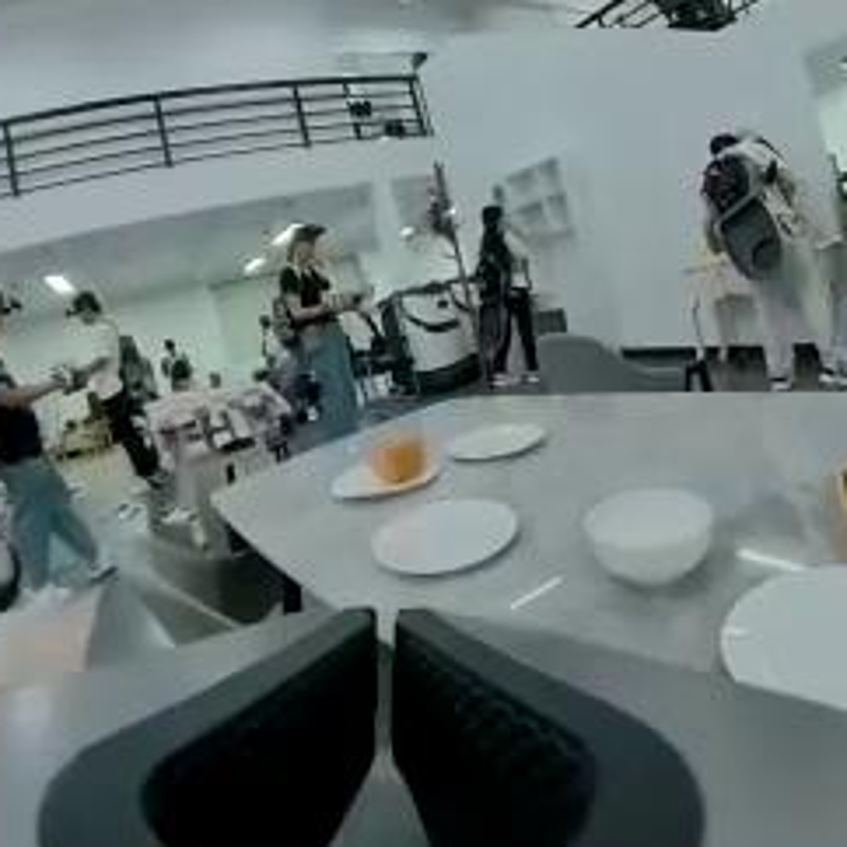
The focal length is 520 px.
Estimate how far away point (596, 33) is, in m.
3.670
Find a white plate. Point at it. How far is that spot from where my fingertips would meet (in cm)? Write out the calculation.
Where the fingertips would meet: at (355, 603), depth ≈ 10.7 cm
White plate: at (442, 537), depth ≈ 52.6 cm
Forward = object depth - fingertip depth = 52.6 - 10.7 = 41.9 cm
Right of the fingertips ≈ 6.4 cm
Down from the fingertips ≈ 13.4 cm
Distance = √(forward² + right² + down²) = √(41.9² + 6.4² + 13.4²) = 44.5 cm
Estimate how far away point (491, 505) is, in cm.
56.6
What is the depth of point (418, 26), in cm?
604.8
